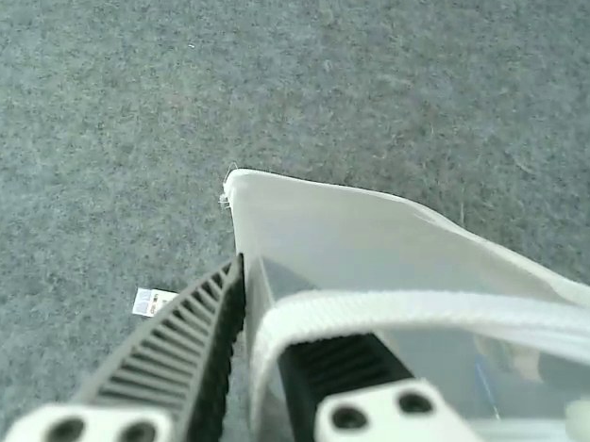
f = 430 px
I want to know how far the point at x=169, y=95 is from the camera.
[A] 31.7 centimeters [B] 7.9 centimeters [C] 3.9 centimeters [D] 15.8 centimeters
[A] 31.7 centimeters
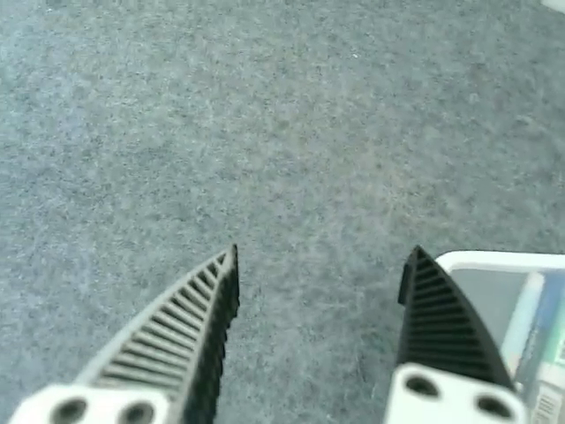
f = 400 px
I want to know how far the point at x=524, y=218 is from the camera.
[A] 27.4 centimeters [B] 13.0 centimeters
[A] 27.4 centimeters
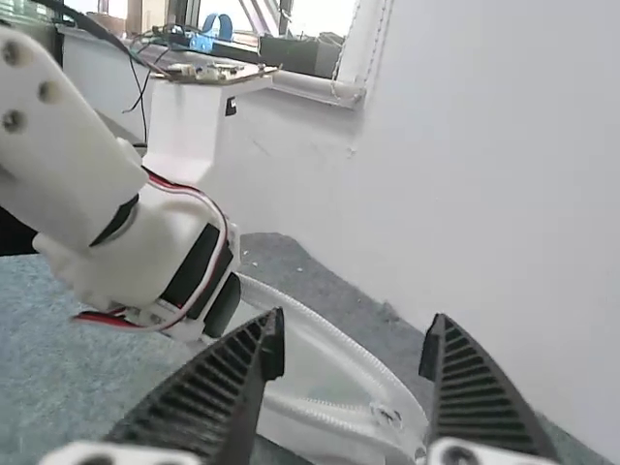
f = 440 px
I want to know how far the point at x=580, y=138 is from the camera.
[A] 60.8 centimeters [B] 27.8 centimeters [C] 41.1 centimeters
[C] 41.1 centimeters
